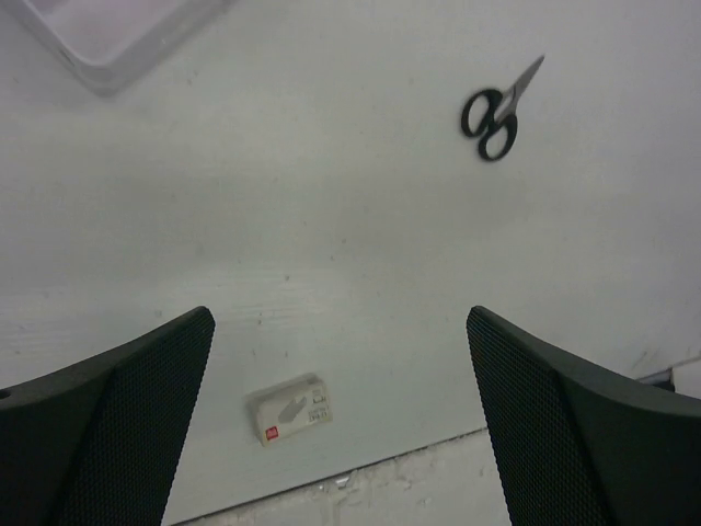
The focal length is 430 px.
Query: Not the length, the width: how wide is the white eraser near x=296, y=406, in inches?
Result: About 1.3 inches.
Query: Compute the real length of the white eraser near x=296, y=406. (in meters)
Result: About 0.051 meters.
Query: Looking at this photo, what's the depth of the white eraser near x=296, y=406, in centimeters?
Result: About 30.0 centimeters.
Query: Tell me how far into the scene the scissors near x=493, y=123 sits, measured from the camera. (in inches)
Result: About 14.3 inches.
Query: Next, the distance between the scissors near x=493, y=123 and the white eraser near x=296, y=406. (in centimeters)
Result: About 27.9 centimeters.
